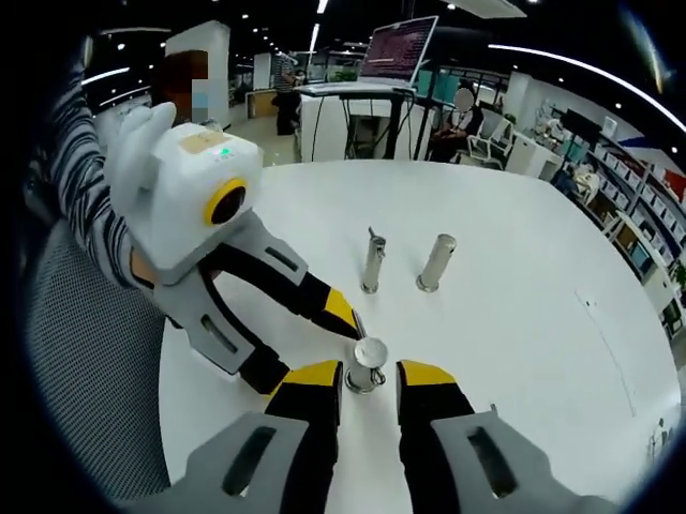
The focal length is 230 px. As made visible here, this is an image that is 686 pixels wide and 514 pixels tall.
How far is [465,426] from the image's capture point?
0.155ft

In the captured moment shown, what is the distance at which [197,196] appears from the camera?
2.80 inches

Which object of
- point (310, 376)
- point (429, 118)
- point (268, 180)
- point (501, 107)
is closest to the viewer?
point (310, 376)

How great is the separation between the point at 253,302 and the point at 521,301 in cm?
31.1

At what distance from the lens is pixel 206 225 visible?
8.7 centimetres

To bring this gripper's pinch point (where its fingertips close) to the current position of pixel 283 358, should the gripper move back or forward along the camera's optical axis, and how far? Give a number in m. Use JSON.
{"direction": "forward", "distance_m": 0.046}

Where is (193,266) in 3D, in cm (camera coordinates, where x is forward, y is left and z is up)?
(10.2, 9.0, -0.2)

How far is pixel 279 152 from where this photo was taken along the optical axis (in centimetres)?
247.0

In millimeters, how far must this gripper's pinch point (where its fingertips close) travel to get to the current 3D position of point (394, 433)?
72

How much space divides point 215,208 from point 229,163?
20mm

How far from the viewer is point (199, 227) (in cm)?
8.4

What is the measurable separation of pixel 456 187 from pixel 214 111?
4.22m

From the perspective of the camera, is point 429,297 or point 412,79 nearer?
point 429,297

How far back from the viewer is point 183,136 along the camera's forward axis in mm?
69

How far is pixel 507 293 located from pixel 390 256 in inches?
6.23

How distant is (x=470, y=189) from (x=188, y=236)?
19.84 inches

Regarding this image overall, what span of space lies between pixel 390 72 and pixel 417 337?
2.094 feet

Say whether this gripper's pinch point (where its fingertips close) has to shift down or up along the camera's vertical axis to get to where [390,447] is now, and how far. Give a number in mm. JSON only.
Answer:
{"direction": "down", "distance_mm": 76}

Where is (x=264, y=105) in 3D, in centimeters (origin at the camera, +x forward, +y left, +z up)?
(359.6, 191.3, 324.7)

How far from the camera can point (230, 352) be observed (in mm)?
100

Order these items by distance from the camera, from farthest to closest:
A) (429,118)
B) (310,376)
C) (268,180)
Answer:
(429,118), (268,180), (310,376)

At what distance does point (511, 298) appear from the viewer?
0.23 m

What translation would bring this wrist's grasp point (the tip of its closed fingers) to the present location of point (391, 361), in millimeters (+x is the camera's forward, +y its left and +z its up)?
(52, -26, -22)

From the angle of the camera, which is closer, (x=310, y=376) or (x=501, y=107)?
(x=310, y=376)

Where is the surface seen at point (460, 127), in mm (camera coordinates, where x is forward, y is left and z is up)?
(1744, -999, 1292)

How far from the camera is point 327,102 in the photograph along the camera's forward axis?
1.48 meters

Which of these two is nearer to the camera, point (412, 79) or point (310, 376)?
point (310, 376)
